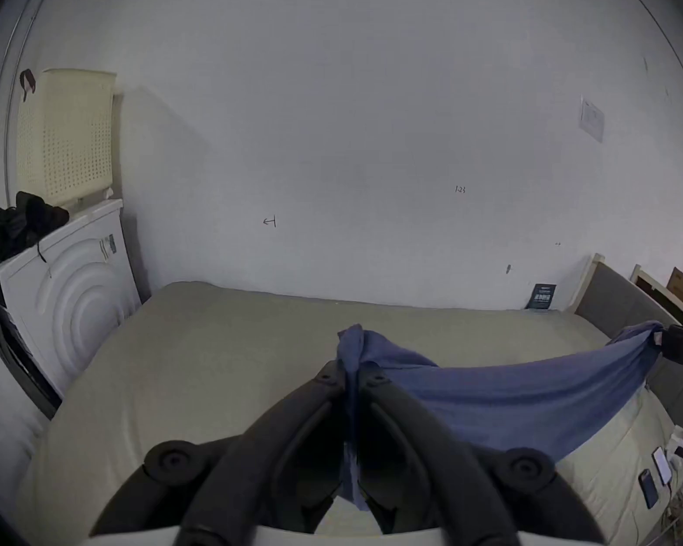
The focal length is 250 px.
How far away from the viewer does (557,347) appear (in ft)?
2.338

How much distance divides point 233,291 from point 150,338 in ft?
1.213

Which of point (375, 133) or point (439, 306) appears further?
point (439, 306)

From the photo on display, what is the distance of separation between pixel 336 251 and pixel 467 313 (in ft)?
1.951

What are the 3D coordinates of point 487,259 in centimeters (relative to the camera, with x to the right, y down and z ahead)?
(58.5, -5.1, 88.3)

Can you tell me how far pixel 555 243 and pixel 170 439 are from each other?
4.901 feet

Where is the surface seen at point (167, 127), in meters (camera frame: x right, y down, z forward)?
(-0.641, -0.514, 0.648)

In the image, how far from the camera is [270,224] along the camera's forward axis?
0.826 meters

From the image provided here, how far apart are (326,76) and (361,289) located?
760mm

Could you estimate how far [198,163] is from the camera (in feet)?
2.359

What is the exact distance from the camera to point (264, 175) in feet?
2.450

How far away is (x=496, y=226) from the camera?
81.8 centimetres

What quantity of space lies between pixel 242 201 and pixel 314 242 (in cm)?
28.9

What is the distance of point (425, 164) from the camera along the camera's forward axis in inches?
28.52

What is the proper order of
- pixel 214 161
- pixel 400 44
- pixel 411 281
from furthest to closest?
pixel 411 281, pixel 214 161, pixel 400 44

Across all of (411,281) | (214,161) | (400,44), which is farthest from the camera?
(411,281)

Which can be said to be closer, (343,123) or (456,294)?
(343,123)

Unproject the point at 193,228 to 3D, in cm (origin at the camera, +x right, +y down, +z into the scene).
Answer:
(-56.8, -16.5, 83.0)

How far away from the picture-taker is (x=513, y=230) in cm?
82.3

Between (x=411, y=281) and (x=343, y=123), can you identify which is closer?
(x=343, y=123)

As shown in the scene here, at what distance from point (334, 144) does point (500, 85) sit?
2.091 feet

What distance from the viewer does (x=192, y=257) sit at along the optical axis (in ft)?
2.911

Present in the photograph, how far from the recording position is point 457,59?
54.1 cm
